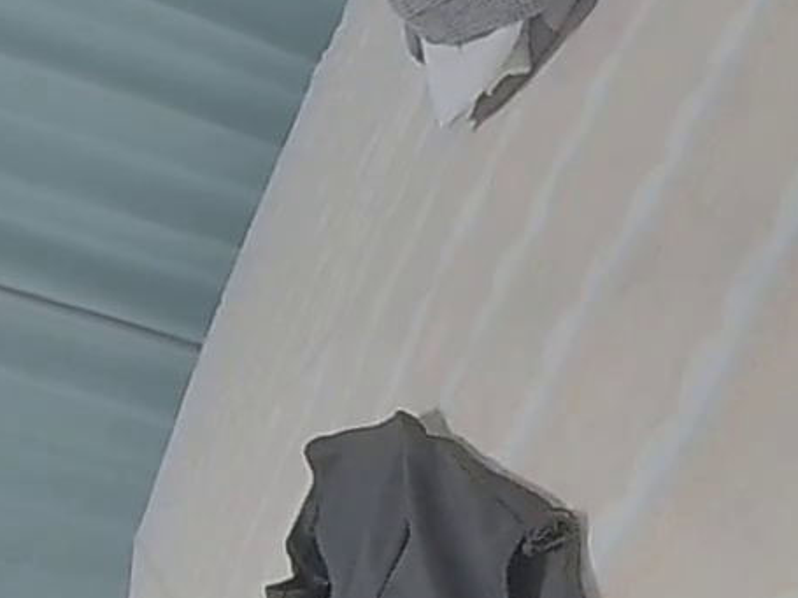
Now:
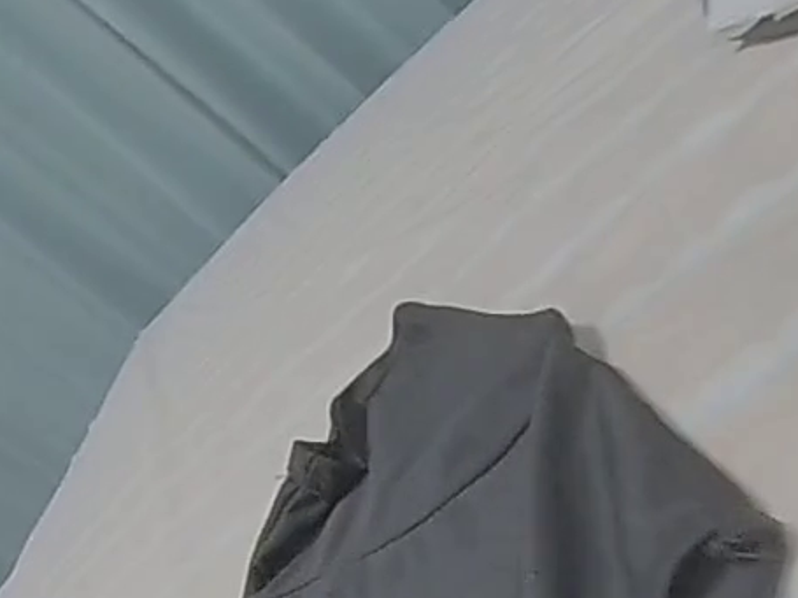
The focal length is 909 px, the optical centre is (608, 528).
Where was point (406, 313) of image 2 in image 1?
[315, 448]
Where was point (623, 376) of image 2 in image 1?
[460, 441]
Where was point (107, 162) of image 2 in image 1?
[42, 403]
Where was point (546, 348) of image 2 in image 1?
[404, 443]
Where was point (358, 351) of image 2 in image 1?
[293, 493]
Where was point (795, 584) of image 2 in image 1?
[589, 549]
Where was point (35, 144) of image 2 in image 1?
out of view
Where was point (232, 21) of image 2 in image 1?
[95, 236]
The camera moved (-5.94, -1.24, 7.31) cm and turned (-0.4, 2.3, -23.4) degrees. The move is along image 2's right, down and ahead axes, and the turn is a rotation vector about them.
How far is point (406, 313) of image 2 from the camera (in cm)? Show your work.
Same point in image 1: (315, 448)
Lens distortion: too large to triangulate
Estimated depth ≈ 43.2 cm
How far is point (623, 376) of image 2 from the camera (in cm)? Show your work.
Same point in image 1: (460, 441)
Lens distortion: small
With the camera's turn undone = (460, 441) rotated by (0.4, -2.3, 23.4) degrees = (472, 375)
Parallax in x = 472 - 623 = -151 px
Pixels from centre = 472 - 608 = -136 px
Depth = (focal length * move right - pixels from centre * move ahead) / parallax = (909 * (-5.94) - (-136) * 7.31) / (-151) = (-5399.46 - (-994.16)) / (-151) = -4405.3 / (-151) = 29.2 cm
